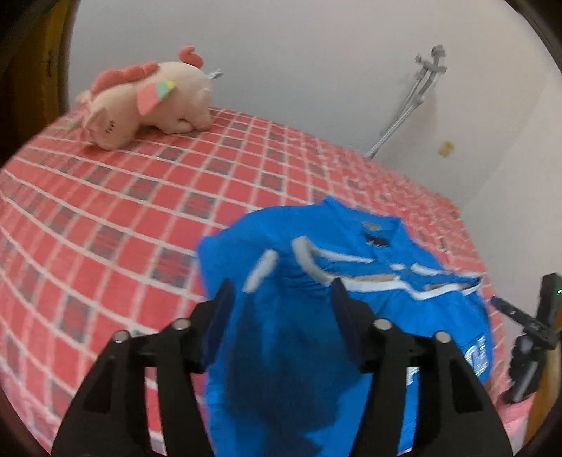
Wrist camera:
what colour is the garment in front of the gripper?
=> bright blue with some white
Report the point-to-point distance between the bed seen at (105, 218) and the spot at (277, 200). (Unit: cm)
=> 24.4
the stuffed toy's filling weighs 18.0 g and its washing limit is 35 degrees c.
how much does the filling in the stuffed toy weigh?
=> the filling weighs 18.0 g.
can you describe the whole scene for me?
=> a crumpled piece of clothing is spread over a checked cover, with a stuffed toy lying near the far edge. black gripper fingers reach in from the bottom, and part of another black device shows at the right edge. the background is a plain pale grey surface.
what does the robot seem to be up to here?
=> it looks like it's handling or folding a piece of clothing laid out on a checked cover.
